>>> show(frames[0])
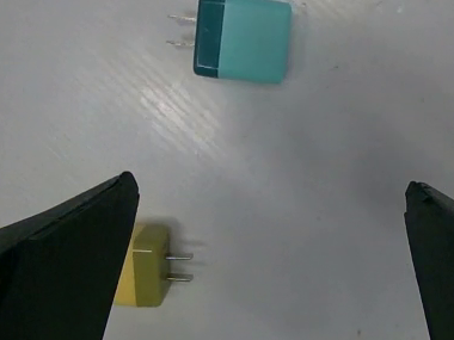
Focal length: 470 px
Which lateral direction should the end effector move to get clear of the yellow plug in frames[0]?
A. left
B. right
B
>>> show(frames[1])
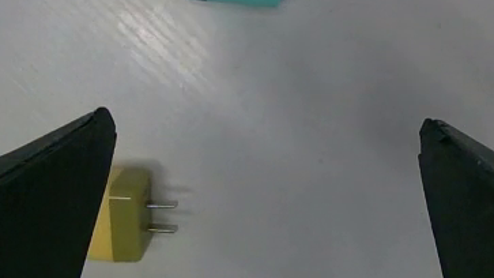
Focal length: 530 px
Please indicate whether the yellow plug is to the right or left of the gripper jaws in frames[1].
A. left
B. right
A
